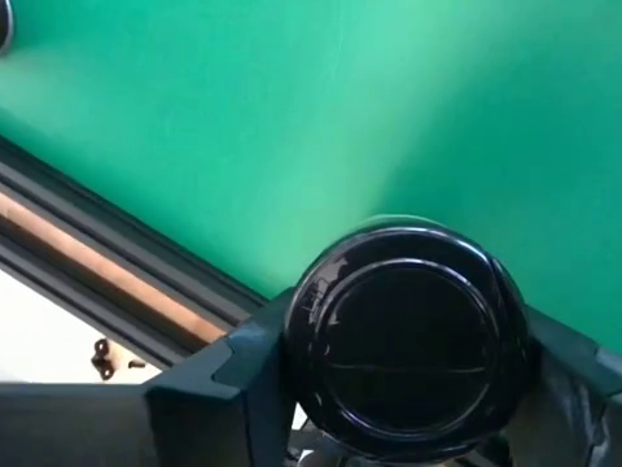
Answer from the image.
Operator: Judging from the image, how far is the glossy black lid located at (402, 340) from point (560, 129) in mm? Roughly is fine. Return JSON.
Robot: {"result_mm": 132}
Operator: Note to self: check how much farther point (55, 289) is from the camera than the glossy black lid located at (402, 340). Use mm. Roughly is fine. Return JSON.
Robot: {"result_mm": 191}
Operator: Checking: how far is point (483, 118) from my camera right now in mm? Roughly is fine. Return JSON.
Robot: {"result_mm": 166}
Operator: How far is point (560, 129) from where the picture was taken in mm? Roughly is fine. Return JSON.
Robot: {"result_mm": 157}
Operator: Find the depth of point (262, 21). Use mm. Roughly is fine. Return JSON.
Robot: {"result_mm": 182}
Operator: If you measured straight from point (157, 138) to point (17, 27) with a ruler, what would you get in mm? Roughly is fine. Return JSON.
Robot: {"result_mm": 89}
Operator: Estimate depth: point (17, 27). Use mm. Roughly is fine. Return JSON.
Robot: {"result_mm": 225}
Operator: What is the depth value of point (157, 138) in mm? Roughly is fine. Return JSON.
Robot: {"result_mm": 221}
